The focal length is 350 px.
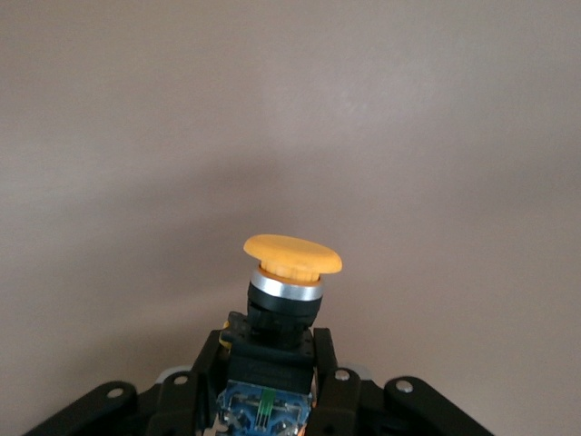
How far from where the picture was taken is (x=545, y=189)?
1.312 ft

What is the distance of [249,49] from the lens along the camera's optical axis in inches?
14.58

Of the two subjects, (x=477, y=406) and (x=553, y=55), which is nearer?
(x=553, y=55)

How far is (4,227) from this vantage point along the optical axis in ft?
1.379

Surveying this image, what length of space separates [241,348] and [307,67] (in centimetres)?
32.0

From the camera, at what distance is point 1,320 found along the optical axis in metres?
0.448

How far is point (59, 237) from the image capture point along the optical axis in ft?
1.386

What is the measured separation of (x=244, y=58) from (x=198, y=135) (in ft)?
0.318

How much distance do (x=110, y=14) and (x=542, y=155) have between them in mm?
494

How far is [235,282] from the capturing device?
1.420 feet

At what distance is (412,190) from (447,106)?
9.7 centimetres

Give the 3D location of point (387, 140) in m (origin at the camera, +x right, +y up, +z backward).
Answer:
(0.105, 0.088, -0.390)

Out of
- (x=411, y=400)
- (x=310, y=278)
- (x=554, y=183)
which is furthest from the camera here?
(x=554, y=183)

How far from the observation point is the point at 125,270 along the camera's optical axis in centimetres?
43.1

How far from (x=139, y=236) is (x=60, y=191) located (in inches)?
4.11

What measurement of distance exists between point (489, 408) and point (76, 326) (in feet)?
1.832

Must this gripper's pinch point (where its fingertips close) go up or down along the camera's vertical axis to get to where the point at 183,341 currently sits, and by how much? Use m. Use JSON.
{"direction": "down", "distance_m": 0.099}

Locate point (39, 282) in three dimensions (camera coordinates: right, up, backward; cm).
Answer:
(-31.7, -7.8, -43.6)

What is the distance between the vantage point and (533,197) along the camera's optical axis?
0.402 m

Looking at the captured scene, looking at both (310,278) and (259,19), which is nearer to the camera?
(310,278)

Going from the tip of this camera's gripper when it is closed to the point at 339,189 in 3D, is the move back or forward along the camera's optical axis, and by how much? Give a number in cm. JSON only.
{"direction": "forward", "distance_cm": 24.0}

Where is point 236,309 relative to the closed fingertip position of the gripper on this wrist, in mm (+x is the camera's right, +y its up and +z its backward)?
(-60, -53, -278)

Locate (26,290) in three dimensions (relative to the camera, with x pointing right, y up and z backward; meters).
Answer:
(-0.336, -0.089, -0.439)

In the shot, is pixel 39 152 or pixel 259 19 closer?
pixel 259 19

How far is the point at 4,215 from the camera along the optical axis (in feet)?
1.368

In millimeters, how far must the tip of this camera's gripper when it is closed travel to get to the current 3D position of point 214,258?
275

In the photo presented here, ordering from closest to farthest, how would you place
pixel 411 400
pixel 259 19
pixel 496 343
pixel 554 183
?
pixel 411 400
pixel 259 19
pixel 554 183
pixel 496 343
